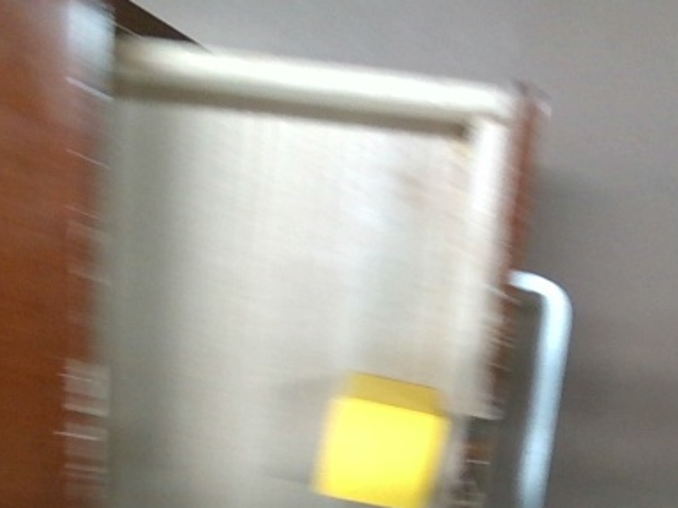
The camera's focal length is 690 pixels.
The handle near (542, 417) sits forty-six centimetres from the camera.
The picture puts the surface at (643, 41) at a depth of forty-three centimetres.
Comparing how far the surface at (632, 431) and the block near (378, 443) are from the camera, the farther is the surface at (632, 431).
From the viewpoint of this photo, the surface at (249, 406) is thirty-six centimetres away.
